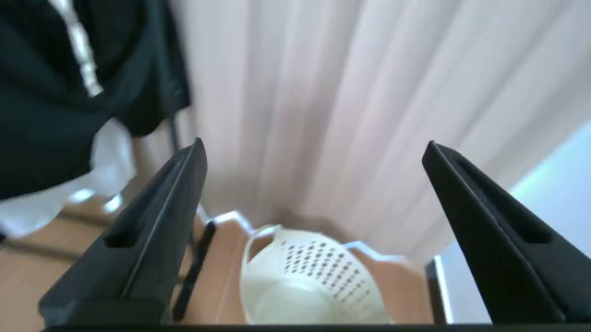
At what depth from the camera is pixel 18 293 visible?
1.012 m

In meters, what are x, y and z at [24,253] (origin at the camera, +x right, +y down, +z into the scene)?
(-1.009, 0.310, 1.093)

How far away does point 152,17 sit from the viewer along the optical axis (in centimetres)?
62.6

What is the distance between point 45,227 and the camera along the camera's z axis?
1.165 metres

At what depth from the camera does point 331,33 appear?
67.5 cm

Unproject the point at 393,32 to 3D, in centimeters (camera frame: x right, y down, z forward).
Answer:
(22.2, -30.7, 65.7)

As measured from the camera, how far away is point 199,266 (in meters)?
1.188

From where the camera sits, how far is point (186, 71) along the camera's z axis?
0.805m

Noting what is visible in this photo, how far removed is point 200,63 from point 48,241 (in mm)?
968

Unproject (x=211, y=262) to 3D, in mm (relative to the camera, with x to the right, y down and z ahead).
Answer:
(-337, 380, 1214)

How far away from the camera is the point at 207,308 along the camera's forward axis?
1.101 meters

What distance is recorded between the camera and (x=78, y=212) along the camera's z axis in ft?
4.035

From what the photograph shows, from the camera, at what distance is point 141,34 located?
0.676 m
